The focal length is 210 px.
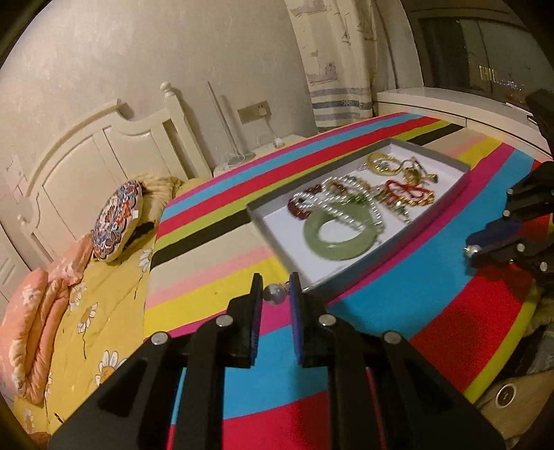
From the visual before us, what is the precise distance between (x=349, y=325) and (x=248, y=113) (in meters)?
1.195

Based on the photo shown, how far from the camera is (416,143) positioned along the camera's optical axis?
0.356 metres

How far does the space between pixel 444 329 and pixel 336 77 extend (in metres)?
0.998

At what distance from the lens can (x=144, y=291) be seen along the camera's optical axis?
0.508 metres

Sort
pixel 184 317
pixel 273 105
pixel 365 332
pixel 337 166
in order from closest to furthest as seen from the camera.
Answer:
pixel 365 332 < pixel 184 317 < pixel 337 166 < pixel 273 105

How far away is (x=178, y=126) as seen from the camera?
35.76 inches

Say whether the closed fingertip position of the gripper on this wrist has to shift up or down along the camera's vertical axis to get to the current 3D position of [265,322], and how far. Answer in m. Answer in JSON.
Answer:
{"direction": "down", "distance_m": 0.050}

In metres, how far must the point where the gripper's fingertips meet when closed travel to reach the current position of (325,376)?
0.083

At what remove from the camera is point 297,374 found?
5.28 inches

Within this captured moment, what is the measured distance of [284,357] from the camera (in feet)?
0.488

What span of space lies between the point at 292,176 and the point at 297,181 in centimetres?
9.0

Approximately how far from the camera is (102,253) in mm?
653

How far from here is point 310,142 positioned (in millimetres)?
517

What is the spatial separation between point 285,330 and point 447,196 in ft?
0.741

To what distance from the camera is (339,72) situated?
740mm

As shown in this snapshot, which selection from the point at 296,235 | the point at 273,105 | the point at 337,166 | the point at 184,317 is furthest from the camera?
the point at 273,105

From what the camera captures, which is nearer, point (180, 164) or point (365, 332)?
point (365, 332)

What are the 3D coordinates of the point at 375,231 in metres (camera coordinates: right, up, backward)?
(0.103, -0.004, -0.204)

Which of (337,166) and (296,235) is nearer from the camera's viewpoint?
(296,235)

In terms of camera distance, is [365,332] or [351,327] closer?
[351,327]

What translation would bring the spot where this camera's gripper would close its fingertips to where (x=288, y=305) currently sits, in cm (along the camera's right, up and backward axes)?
(1.2, -3.6, -5.6)

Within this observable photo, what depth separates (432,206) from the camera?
0.176 metres

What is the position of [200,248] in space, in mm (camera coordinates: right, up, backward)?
(-111, -30, -300)

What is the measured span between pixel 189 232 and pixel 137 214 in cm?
49.5

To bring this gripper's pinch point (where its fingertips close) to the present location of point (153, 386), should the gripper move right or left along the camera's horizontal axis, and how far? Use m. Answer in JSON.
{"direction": "left", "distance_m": 0.036}

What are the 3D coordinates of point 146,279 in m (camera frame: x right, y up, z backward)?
(-0.398, -0.157, -0.555)

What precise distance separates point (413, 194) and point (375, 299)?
0.542 ft
